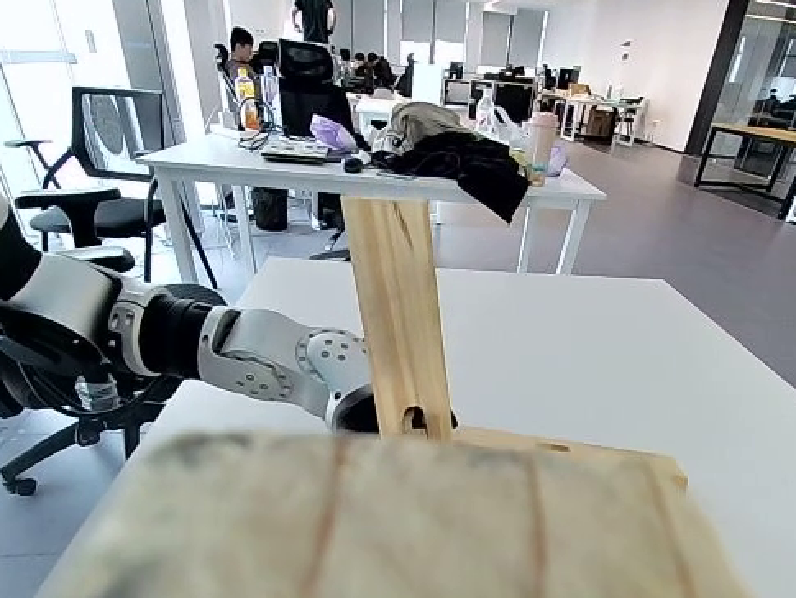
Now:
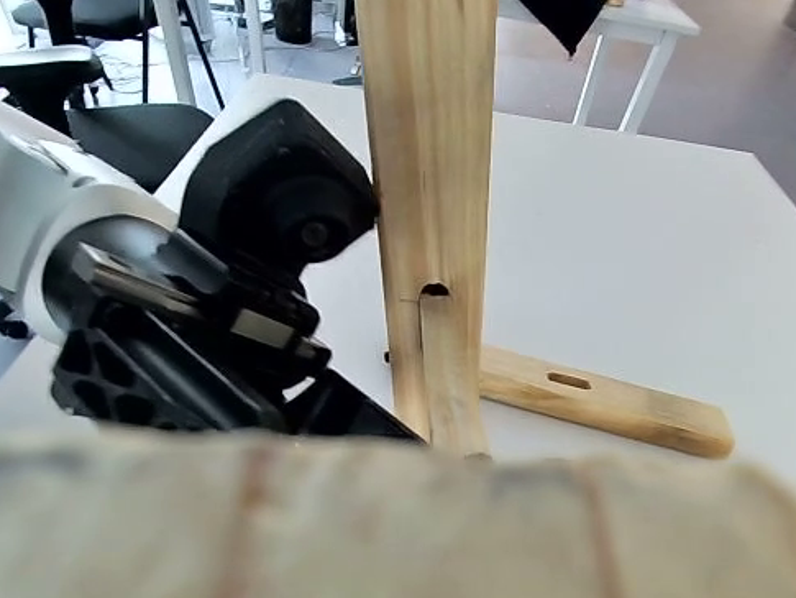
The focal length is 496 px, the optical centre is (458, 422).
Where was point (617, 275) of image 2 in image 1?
[576, 372]
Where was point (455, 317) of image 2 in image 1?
moved
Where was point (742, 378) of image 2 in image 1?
[686, 436]
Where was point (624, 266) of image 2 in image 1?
[580, 366]
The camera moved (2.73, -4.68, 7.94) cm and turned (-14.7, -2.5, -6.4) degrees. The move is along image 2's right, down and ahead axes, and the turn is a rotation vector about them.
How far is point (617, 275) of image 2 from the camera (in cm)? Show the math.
Same point in image 1: (576, 372)
Lens distortion: small
Corrected for the turn = (576, 372) rotated by (14.7, 2.5, 6.4) degrees = (620, 252)
Parallax in y = 252 - 275 = -23 px
Pixels from centre = 252 - 422 = -170 px
Depth = (focal length × move down - pixels from centre × move ahead) / parallax = (496 × (-4.68) - (-170) × 7.94) / (-23) = (-2321.28 - (-1349.8)) / (-23) = -971.48 / (-23) = 42.2 cm
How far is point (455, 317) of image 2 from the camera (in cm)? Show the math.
Same point in image 1: it moved, so can't triangulate
Estimated depth ≈ 18.2 cm
